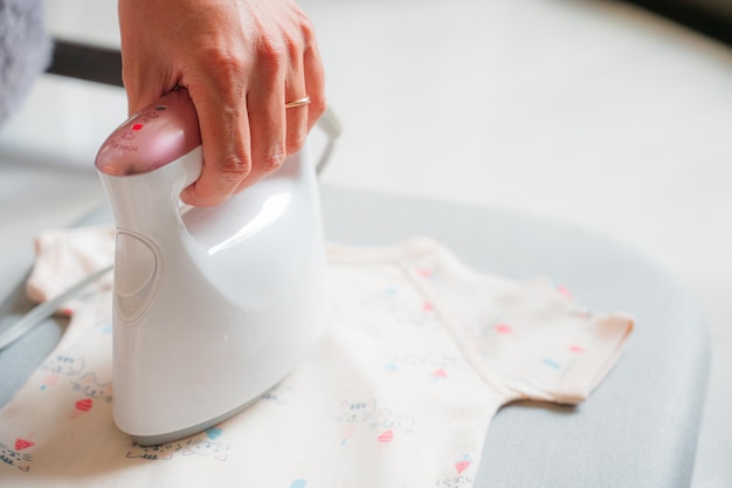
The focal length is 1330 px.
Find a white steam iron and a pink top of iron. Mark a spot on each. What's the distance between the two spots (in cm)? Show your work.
White steam iron: at (205, 279), depth ≈ 64.3 cm
Pink top of iron: at (152, 137), depth ≈ 60.8 cm
Gap across the image ≈ 6.9 cm
Depth gap = 64.3 − 60.8 = 3.5 cm
Total distance = √(gap across the image² + depth gap²) = √(6.9² + 3.5²) = 7.7 cm
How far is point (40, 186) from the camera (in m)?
0.98
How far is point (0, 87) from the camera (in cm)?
89.4
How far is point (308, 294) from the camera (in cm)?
70.9
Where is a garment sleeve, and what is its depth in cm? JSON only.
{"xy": [522, 330], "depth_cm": 76.7}
